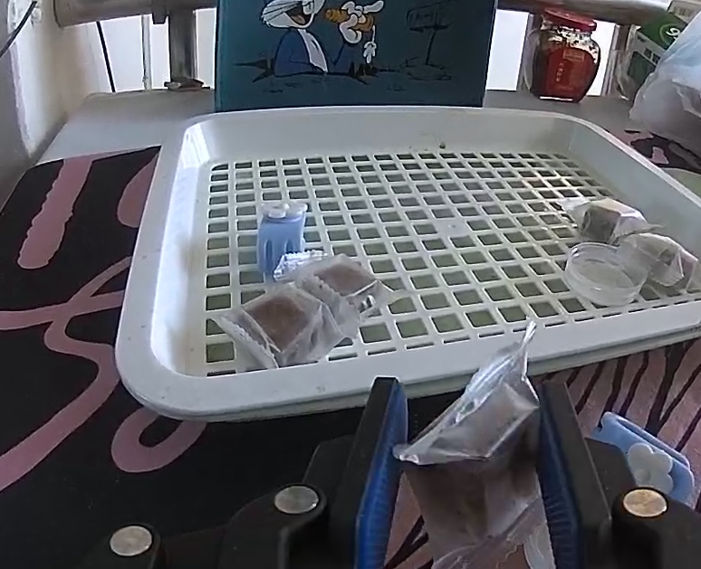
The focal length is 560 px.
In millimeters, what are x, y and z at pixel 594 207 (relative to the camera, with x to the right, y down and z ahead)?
(137, -43, 291)

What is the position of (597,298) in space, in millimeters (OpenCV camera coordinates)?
(116, 8, 244)

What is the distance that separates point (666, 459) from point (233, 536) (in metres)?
0.142

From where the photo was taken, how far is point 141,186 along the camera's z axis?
0.347 metres

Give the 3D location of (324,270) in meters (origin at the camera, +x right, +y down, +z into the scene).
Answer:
(-0.011, -0.006, 0.231)

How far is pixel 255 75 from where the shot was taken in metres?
0.463

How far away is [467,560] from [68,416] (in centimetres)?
16.2

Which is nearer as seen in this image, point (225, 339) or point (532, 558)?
point (532, 558)

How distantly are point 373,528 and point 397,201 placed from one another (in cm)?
26.1

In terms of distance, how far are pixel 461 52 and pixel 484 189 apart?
21.1 centimetres

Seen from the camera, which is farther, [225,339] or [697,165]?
[697,165]

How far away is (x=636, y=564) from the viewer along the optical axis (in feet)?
0.213

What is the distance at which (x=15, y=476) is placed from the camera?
0.560 feet

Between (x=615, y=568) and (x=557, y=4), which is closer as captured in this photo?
(x=615, y=568)

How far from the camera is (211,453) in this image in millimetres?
190

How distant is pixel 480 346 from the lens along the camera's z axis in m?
0.184

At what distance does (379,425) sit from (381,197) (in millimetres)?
239

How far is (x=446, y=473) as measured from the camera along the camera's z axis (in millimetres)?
103

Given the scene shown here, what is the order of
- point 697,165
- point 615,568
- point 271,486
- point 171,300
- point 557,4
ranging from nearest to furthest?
1. point 615,568
2. point 271,486
3. point 171,300
4. point 697,165
5. point 557,4

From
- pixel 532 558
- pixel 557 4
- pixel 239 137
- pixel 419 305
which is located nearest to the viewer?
pixel 532 558

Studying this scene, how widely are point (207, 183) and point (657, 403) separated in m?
0.278

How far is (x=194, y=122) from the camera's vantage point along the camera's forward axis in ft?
1.157

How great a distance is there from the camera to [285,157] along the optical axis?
14.55 inches
